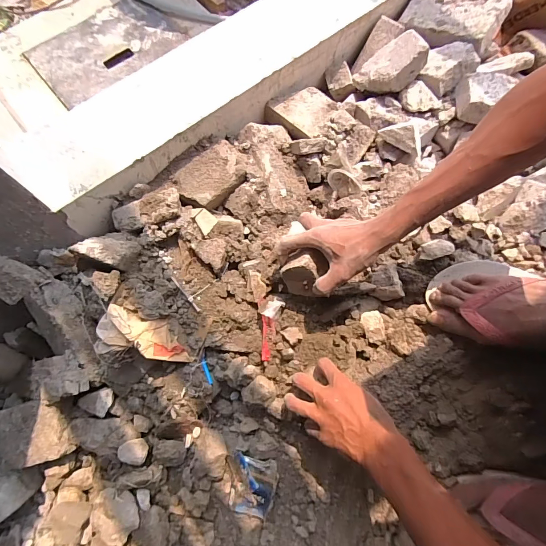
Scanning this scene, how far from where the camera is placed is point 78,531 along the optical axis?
55.4 centimetres

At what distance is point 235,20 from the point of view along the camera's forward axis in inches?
25.25

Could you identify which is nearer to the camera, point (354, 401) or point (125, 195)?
point (354, 401)

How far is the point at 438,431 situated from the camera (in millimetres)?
520

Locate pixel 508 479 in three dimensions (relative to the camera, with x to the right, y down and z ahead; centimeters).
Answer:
(30.3, 26.4, 46.9)

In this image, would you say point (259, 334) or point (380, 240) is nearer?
point (380, 240)

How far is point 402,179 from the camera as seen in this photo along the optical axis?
613mm

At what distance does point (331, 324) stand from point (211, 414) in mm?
258

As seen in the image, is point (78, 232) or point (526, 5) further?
point (526, 5)

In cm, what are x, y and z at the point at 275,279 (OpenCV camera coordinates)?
(0.2, 1.0, 54.8)

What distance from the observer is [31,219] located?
497 mm

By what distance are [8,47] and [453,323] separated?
1145mm

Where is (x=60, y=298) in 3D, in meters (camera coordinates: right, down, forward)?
(-0.342, 0.041, 0.538)

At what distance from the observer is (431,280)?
54.0 centimetres

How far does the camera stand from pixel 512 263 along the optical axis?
0.530 metres

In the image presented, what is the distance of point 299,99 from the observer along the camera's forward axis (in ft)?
2.216

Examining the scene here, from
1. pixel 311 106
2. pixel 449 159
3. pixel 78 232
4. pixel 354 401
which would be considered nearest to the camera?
pixel 449 159

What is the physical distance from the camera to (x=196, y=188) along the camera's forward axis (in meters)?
0.612

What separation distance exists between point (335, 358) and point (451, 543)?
26.0cm

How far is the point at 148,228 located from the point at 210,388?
11.19 inches

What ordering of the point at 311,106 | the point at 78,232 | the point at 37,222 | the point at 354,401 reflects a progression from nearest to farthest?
1. the point at 354,401
2. the point at 37,222
3. the point at 78,232
4. the point at 311,106

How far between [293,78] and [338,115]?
11.6 centimetres

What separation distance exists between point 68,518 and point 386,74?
37.38 inches
